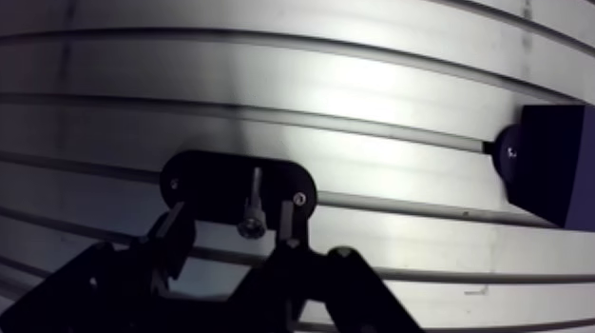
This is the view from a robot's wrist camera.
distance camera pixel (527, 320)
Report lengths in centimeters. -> 25.4
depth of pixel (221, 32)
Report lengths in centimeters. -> 23.1
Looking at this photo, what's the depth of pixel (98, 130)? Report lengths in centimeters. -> 23.6
